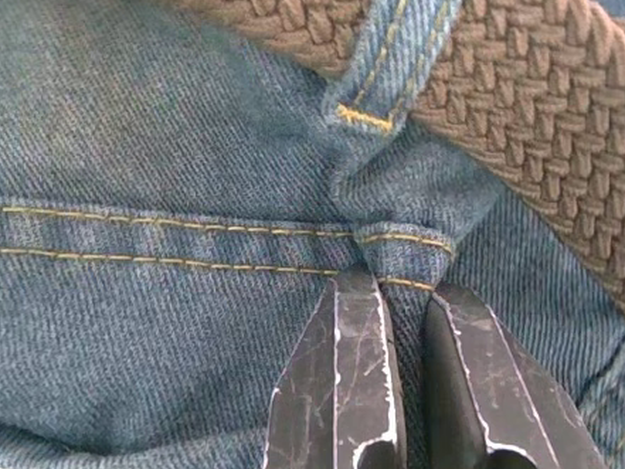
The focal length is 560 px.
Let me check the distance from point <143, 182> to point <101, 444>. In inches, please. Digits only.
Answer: 1.9
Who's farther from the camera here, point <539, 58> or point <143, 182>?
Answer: point <143, 182>
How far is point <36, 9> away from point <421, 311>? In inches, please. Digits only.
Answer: 3.2
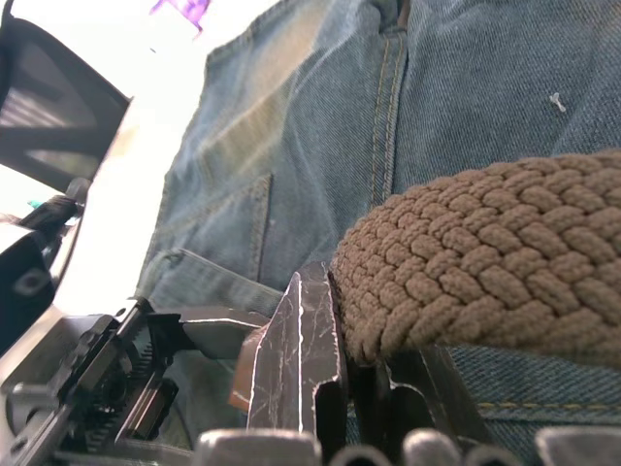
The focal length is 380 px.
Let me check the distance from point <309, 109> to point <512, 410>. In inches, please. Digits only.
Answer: 7.0
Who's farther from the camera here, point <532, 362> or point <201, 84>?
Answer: point <201, 84>
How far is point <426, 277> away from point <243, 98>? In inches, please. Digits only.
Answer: 12.7
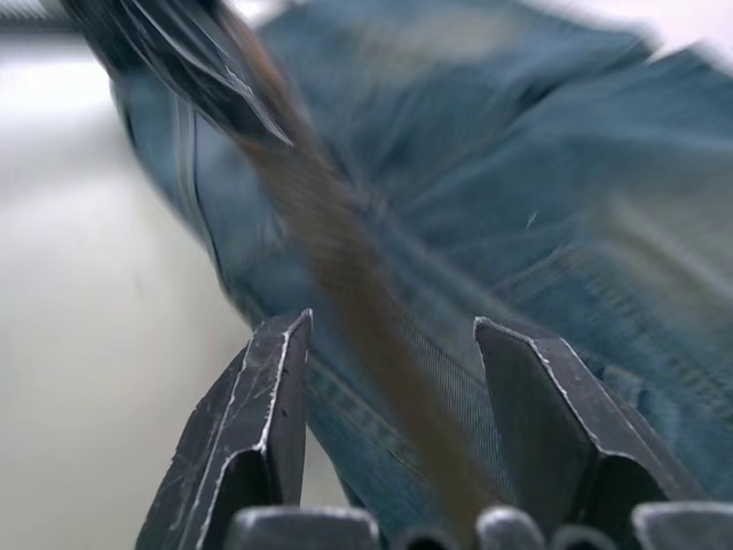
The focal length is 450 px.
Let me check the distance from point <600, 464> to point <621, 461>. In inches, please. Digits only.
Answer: 0.1
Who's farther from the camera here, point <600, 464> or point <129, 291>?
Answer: point <129, 291>
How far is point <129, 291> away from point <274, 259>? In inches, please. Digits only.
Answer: 3.8
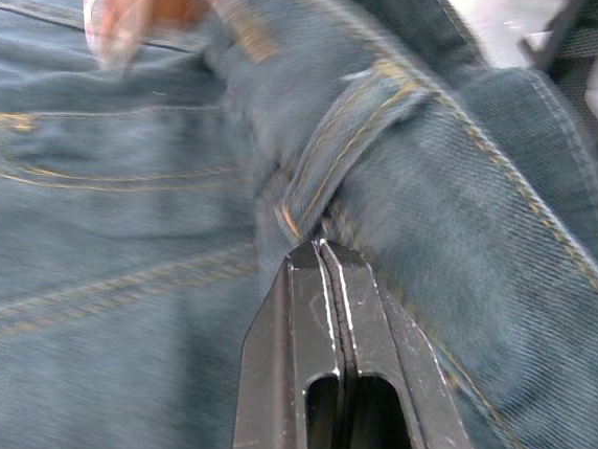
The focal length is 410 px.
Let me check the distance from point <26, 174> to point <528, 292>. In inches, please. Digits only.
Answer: 6.0
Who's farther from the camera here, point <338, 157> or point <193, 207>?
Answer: point <193, 207>
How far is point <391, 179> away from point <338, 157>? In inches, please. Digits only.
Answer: 0.6
